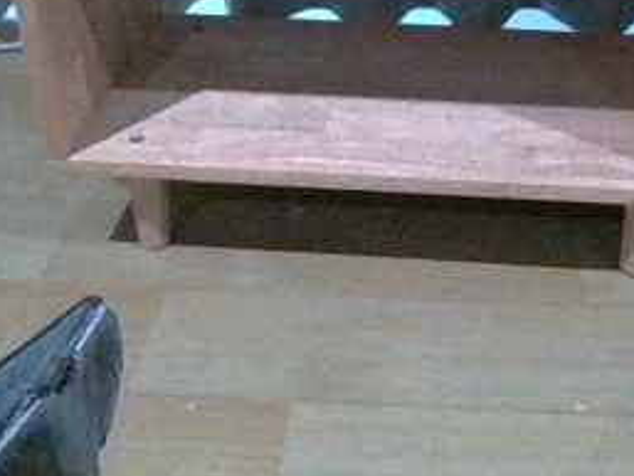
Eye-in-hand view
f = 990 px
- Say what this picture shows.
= A low wooden shelf on short round legs stands on a wood-look floor, with a dark gripper finger at the lower left.
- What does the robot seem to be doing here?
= Approaching a low shelf
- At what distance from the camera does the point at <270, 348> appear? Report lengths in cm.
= 85.5
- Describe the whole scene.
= A wooden shelf unit with an empty-looking bottom board stands on short round legs over a pale wood-look floor, with a dark shadow beneath it. Along the top edge, a dark shape with a row of bright gaps is partly in view. A dark, worn gripper finger reaches in from the lower left corner.
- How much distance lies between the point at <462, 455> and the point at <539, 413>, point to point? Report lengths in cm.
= 7.5
